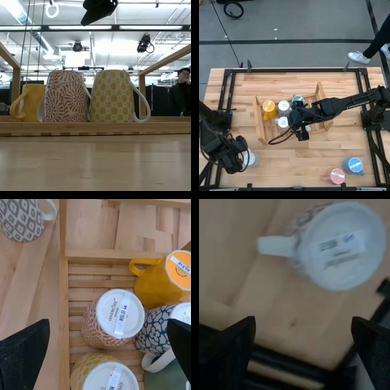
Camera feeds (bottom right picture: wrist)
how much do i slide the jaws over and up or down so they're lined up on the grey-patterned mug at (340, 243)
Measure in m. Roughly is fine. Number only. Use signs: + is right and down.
+0.03, -0.05
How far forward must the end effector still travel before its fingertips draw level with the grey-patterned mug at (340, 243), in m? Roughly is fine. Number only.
0.04
